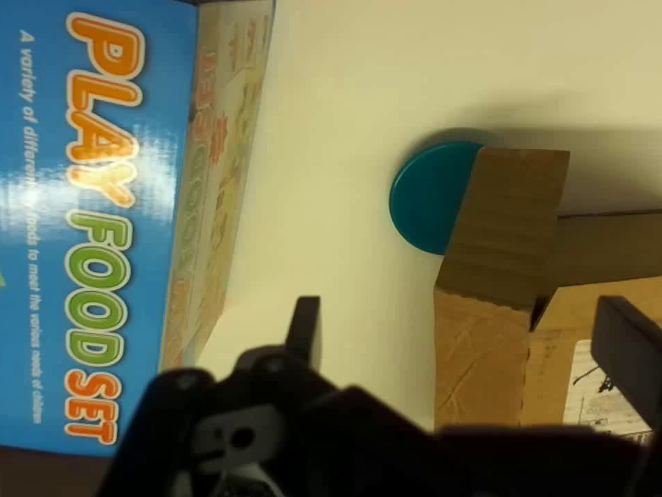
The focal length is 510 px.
Estimate the camera's range to the surface at (x=492, y=377). 319 mm
closest to cam between the surface at (x=598, y=335) and the surface at (x=656, y=114)? the surface at (x=598, y=335)
what is distance of the surface at (x=336, y=316) to the camera 470 mm
